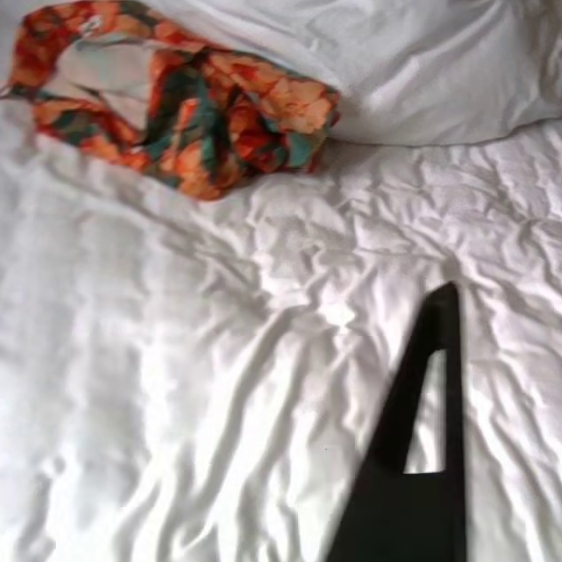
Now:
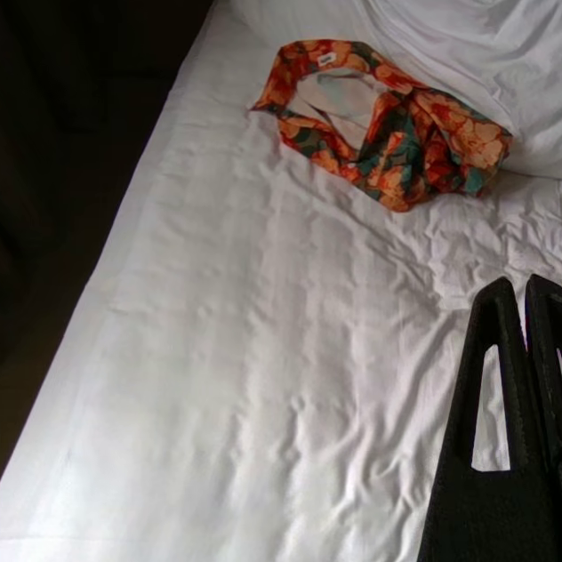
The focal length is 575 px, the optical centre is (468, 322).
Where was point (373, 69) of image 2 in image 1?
[152, 31]
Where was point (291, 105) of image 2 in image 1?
[48, 86]
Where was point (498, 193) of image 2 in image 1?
[337, 167]
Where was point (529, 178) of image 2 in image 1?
[374, 147]
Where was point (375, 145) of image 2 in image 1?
[164, 120]
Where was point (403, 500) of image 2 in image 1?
out of view
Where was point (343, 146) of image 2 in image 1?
[124, 128]
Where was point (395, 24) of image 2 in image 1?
out of view
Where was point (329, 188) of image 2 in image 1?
[109, 181]
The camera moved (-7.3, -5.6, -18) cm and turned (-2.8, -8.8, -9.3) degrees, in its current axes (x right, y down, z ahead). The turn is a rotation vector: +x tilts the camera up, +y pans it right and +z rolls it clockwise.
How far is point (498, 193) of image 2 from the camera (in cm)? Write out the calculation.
Same point in image 1: (337, 167)
Lens distortion: small
Corrected for the turn = (337, 167) rotated by (2.8, 8.8, 9.3) degrees = (454, 128)
Shift in y = 128 - 193 = -65 px
Pixels from centre = 128 - 322 = -194 px
Depth = (focal length × move down - pixels from centre × move ahead) / shift = (575 × (-5.6) - (-194) × (-18)) / (-65) = (-3220 - 3492) / (-65) = -6712 / (-65) = 103.3 cm
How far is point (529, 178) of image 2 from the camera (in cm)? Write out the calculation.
Same point in image 1: (374, 147)
Lens distortion: small
Corrected for the turn = (374, 147) rotated by (2.8, 8.8, 9.3) degrees = (494, 112)
Shift in y = 112 - 178 = -66 px
Pixels from centre = 112 - 322 = -210 px
Depth = (focal length × move down - pixels from centre × move ahead) / shift = (575 × (-5.6) - (-210) × (-18)) / (-66) = (-3220 - 3780) / (-66) = -7000 / (-66) = 106.1 cm
